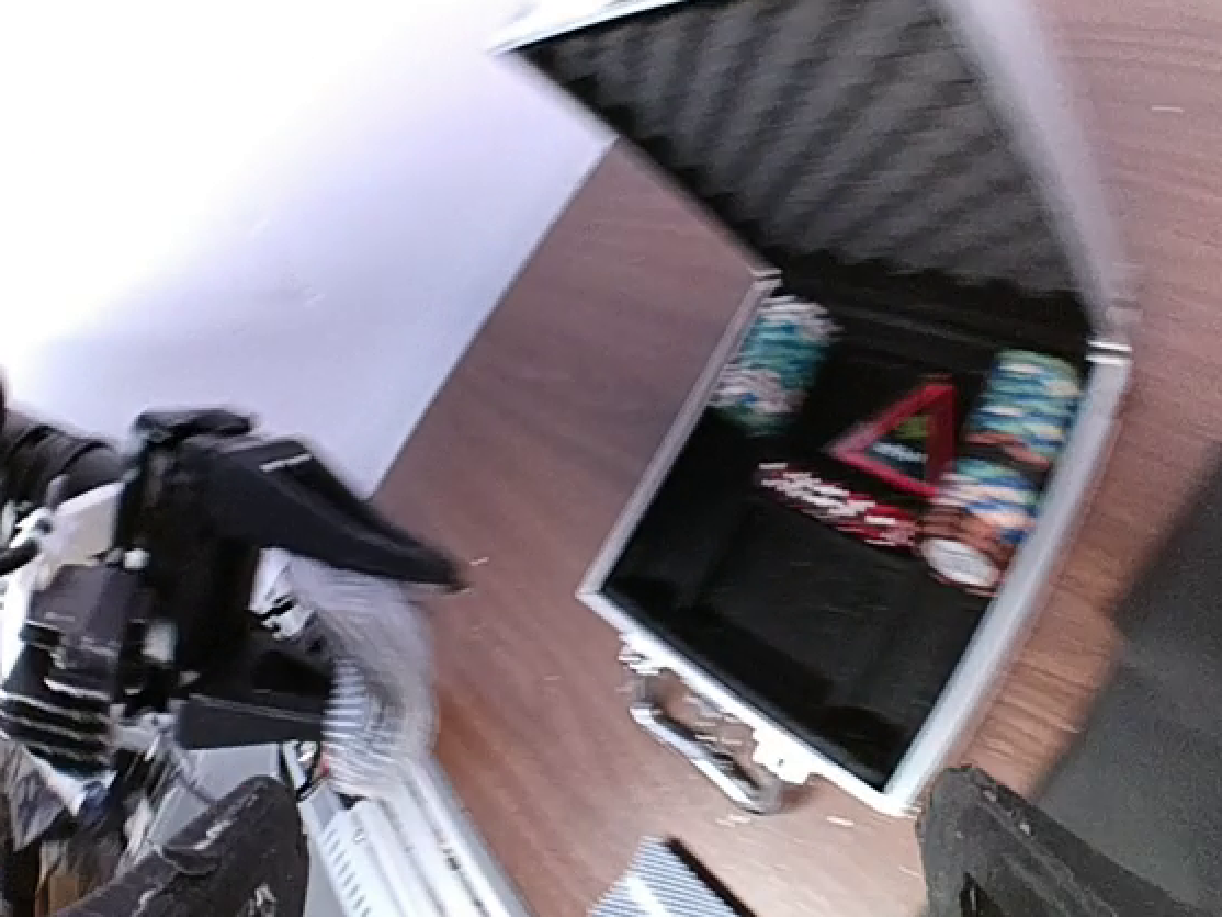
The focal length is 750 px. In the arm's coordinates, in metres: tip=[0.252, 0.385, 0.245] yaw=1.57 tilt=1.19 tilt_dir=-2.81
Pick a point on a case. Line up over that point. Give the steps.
Case: pixel (858, 106)
Going straight down, the gripper lands at: (988, 847)
Error right in the picture ~ 0.064 m (measured in the arm's xy plane; from this camera angle, the point appears left of the landing spot)
Error up in the picture ~ 0.214 m
Picture right, in the arm's axes = (cos(yaw), sin(yaw)) = (cos(1.57), sin(1.57)) = (0.001, 1.000)
Picture up, in the arm's axes = (-sin(yaw), cos(yaw)) = (-1.000, 0.001)
Move = error right * picture right + error up * picture up = 0.064 * (0.001, 1.000) + 0.214 * (-1.000, 0.001) = (-0.214, 0.064) m
Goal = tip + move = (0.252, 0.385) + (-0.214, 0.064) = (0.038, 0.449) m
Distance to move = sqrt((-0.214)**2 + 0.064**2) = 0.223 m
Lined up already (within 0.02 m)? 0.223 >= 0.02, so no
